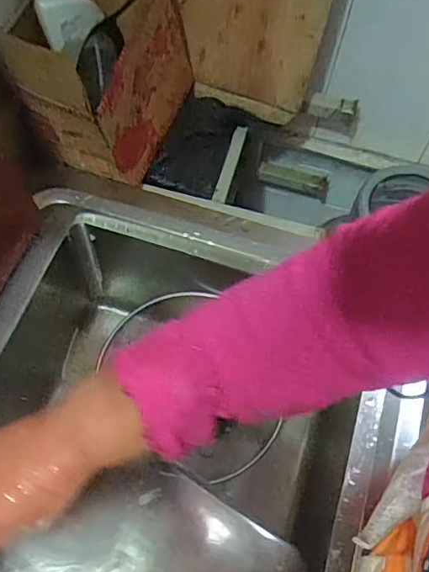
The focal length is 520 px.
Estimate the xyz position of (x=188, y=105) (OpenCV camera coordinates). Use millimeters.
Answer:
(-39, -257, 777)

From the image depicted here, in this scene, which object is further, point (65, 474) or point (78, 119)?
point (78, 119)

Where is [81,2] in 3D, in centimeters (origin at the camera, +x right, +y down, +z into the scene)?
(-16.5, -34.7, 67.2)

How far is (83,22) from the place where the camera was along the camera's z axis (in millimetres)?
670

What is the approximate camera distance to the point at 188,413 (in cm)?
32.5

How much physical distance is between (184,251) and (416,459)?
38.0cm

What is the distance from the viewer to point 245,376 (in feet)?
1.068

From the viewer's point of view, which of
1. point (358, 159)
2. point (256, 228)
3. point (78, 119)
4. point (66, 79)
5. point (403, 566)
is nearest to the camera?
point (403, 566)

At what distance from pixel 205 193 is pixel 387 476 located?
45.5cm

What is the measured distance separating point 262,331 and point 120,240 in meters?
0.403

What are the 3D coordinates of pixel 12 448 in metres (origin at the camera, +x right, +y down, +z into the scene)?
(-0.139, 0.111, 0.341)

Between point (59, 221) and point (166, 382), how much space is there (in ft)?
1.337

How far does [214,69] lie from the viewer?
2.570 ft

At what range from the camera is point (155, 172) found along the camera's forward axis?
2.481ft

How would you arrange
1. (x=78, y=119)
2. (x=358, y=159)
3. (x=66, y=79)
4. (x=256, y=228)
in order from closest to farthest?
(x=66, y=79), (x=78, y=119), (x=256, y=228), (x=358, y=159)

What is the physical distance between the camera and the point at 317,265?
1.060 feet

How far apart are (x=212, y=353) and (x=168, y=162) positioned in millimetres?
490

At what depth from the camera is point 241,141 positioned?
0.828 m

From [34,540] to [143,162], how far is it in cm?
51.0

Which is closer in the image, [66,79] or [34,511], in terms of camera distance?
[34,511]

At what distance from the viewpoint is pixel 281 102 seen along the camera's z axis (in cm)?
81.0

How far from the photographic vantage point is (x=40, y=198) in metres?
0.687

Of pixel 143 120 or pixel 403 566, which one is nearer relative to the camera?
pixel 403 566
